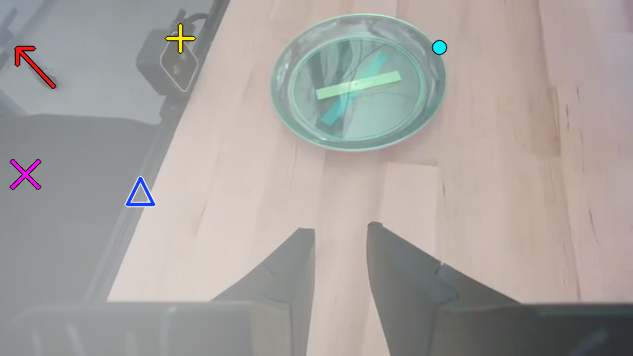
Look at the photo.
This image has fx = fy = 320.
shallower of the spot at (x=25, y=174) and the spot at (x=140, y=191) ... the spot at (x=140, y=191)
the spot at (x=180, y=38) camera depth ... 12.1 in
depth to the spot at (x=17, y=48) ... 61.9 in
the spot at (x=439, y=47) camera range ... 12.1 in
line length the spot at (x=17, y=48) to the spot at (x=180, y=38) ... 75.2 in
